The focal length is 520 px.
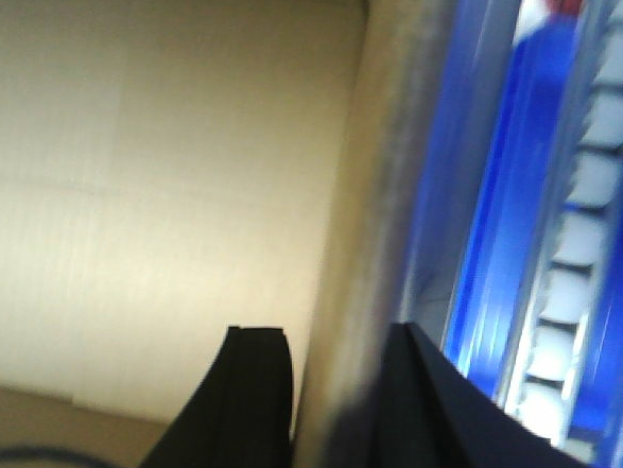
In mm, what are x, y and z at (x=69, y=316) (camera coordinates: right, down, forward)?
(-142, 49, 317)

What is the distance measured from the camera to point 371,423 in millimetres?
83

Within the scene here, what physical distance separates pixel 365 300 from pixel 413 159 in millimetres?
22

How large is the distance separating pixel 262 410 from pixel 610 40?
35.4 centimetres

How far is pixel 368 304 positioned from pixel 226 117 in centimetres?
24.6

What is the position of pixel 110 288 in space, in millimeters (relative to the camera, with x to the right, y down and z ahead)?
(-118, 32, 314)

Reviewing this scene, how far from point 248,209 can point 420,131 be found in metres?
0.234

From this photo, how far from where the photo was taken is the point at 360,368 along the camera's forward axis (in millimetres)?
81

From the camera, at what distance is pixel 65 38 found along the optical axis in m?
0.308

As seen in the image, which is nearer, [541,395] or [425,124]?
[425,124]

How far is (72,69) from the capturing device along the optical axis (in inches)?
12.14

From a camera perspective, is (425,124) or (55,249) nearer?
(425,124)

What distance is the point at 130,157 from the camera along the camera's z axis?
1.013ft

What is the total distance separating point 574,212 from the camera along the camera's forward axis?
1.091 feet

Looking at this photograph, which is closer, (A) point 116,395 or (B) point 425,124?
(B) point 425,124

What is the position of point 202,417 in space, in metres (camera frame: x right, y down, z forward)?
(-0.017, 0.028, 0.082)

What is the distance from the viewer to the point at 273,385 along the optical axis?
9.0 cm

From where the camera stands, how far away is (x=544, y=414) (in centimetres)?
33.4

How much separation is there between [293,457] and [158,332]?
24.2 centimetres

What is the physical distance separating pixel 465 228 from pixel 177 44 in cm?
19.6

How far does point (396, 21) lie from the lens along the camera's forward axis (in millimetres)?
81
